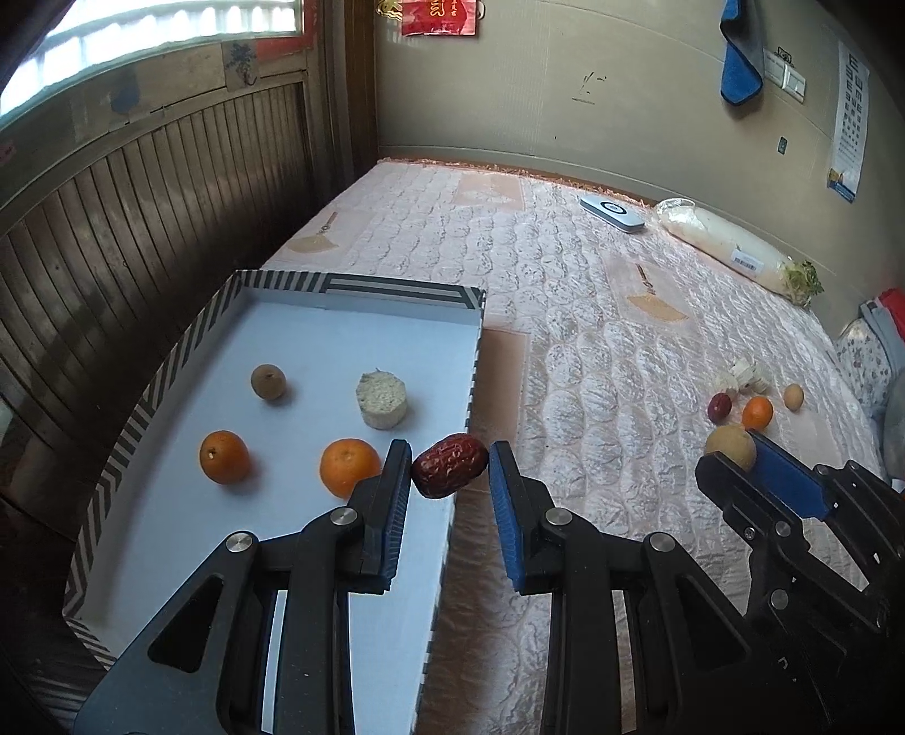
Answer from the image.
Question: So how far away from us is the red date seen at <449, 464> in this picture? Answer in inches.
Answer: 4.5

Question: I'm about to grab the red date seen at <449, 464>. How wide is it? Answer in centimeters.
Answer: 1.8

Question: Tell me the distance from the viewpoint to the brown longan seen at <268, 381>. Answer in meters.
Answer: 0.210

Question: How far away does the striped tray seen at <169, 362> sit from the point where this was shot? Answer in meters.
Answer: 0.199

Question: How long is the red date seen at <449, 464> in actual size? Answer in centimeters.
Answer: 2.8

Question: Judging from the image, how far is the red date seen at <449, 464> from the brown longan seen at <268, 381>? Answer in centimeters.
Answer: 15.4

